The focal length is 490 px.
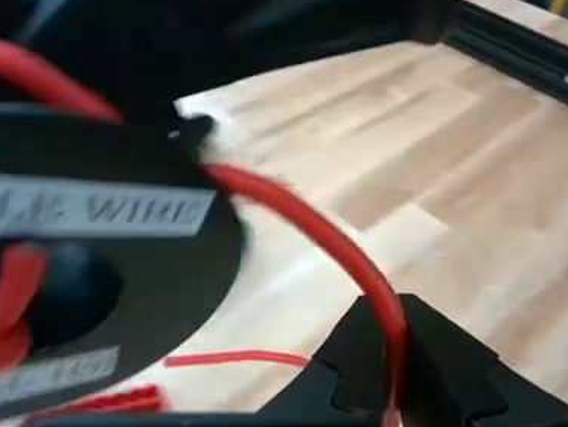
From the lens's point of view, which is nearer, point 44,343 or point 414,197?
point 44,343

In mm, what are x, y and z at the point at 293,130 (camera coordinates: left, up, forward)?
(-9, 71, 426)

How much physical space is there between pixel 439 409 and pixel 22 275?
2.31 inches

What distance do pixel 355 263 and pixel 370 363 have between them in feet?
0.076

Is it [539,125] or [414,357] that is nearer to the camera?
[414,357]

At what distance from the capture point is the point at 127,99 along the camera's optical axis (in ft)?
0.298

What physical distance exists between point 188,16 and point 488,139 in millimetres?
386

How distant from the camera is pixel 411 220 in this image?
350mm

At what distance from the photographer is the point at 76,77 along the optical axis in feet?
0.281

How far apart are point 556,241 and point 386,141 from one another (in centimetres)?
15.8

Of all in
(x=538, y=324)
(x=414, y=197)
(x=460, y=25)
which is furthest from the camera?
(x=460, y=25)

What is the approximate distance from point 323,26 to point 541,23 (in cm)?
59.4

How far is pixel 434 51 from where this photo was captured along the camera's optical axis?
53.0cm

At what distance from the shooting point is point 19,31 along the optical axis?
0.085 meters

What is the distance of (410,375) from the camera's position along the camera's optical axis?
0.262 ft

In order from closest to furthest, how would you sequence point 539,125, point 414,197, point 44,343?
point 44,343 < point 414,197 < point 539,125

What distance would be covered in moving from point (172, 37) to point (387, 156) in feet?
1.086

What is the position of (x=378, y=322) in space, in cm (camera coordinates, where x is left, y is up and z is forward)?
(-1.7, -1.9, 8.6)

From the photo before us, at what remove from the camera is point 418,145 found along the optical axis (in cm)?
41.2

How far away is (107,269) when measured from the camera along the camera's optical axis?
78 mm

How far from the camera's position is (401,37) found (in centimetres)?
9.8

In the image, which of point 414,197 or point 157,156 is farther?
point 414,197

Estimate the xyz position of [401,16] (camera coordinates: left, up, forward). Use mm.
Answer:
(-23, 38, 95)
